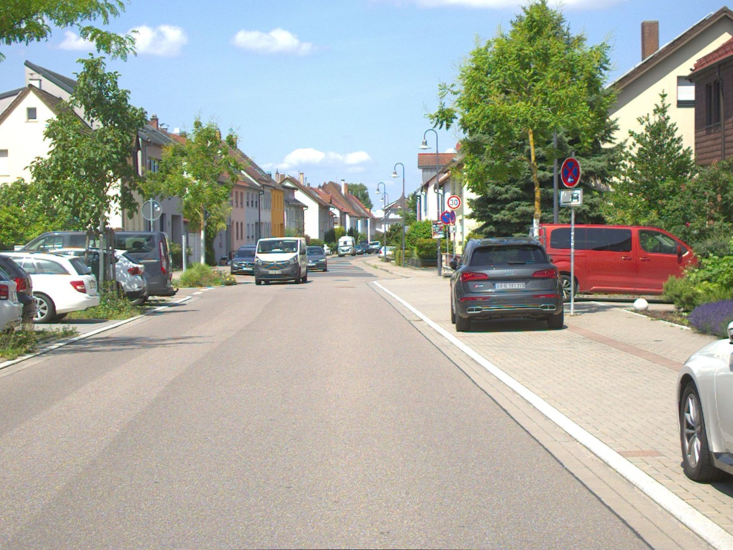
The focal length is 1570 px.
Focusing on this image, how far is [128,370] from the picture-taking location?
19.6 metres

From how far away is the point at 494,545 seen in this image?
26.6 ft

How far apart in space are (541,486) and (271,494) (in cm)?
177

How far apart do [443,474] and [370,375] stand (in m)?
8.17

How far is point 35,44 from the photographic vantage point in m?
23.4

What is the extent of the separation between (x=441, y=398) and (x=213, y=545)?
7980 millimetres

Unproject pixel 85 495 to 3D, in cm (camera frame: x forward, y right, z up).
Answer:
(975, -175, -136)

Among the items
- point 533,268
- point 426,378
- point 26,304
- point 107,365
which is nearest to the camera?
point 426,378

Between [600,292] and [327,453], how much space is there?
87.5 ft

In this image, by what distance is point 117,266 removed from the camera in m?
36.0

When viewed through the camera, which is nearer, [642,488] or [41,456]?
[642,488]

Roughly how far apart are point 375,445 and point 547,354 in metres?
10.1

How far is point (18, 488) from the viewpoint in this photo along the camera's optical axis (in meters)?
10.1

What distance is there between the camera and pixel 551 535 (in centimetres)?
838

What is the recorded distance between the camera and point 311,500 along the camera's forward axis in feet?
31.1

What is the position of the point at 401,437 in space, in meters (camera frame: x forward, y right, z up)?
(12.72, 0.28, -1.30)

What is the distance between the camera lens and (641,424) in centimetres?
1346

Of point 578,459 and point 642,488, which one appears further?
point 578,459

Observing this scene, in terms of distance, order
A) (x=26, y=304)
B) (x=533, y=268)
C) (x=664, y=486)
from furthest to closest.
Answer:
(x=533, y=268) → (x=26, y=304) → (x=664, y=486)

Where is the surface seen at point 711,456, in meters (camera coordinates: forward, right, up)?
(9.88, 2.16, -1.13)

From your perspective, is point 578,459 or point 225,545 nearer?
point 225,545

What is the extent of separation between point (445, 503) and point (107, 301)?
2369 cm

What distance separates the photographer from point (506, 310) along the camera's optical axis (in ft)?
87.8
